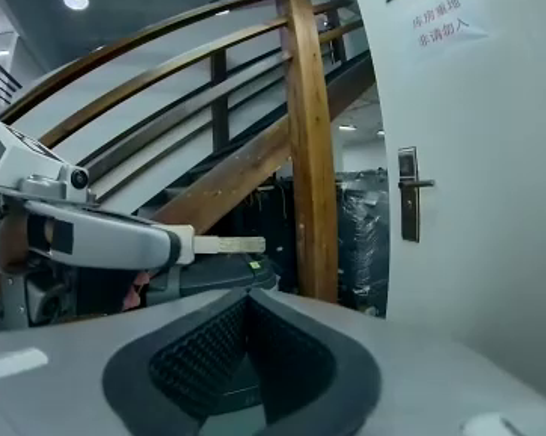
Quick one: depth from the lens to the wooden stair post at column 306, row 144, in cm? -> In camera coordinates, the wooden stair post at column 306, row 144 has a depth of 105.8 cm.
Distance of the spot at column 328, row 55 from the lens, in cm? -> Judging by eye, the spot at column 328, row 55 is 310.0 cm from the camera.
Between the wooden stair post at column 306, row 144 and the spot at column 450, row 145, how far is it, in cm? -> Measured in 3D, the distance from the spot at column 450, row 145 to the wooden stair post at column 306, row 144 is 61.8 cm.
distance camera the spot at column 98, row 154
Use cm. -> The distance between the lens and the spot at column 98, row 154 is 169.5 cm.
